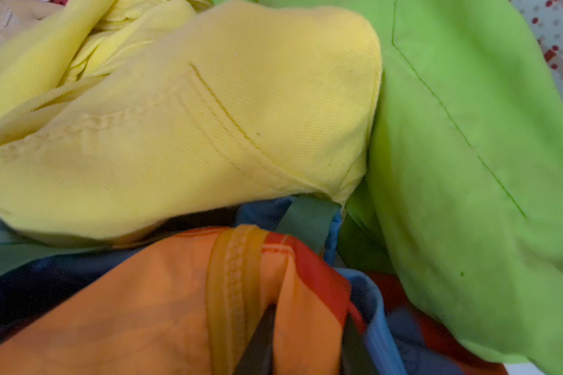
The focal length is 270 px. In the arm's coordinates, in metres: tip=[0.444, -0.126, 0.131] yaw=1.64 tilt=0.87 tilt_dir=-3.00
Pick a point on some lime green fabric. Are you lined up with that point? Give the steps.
Lime green fabric: pixel (459, 122)
Where the gripper would land if lowered vertically: (305, 322)
Error right in the image ≈ 0.072 m
Error up in the image ≈ 0.077 m
Image right, in the arm's axes = (cos(yaw), sin(yaw)) = (cos(1.64), sin(1.64)) = (-0.069, 0.998)
Image up, in the arm's axes = (-sin(yaw), cos(yaw)) = (-0.998, -0.069)
Move = error right × image right + error up × image up = 0.072 × (-0.069, 0.998) + 0.077 × (-0.998, -0.069) = (-0.082, 0.067) m
Goal = tip + move = (0.444, -0.126) + (-0.082, 0.067) = (0.362, -0.059) m
Distance to move = √((-0.082)² + 0.067²) = 0.106 m
Lined up (within 0.02 m)? 0.106 ≥ 0.02, so no
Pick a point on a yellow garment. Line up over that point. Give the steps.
Yellow garment: pixel (169, 122)
Where the gripper would land if lowered vertically: (305, 322)
Error right in the image ≈ -0.047 m
Error up in the image ≈ 0.061 m
Image right, in the arm's axes = (cos(yaw), sin(yaw)) = (cos(1.64), sin(1.64)) = (-0.069, 0.998)
Image up, in the arm's axes = (-sin(yaw), cos(yaw)) = (-0.998, -0.069)
Move = error right × image right + error up × image up = -0.047 × (-0.069, 0.998) + 0.061 × (-0.998, -0.069) = (-0.058, -0.051) m
Goal = tip + move = (0.444, -0.126) + (-0.058, -0.051) = (0.386, -0.177) m
Distance to move = √((-0.058)² + (-0.051)²) = 0.077 m
Already lined up (within 0.02 m)? 0.077 ≥ 0.02, so no
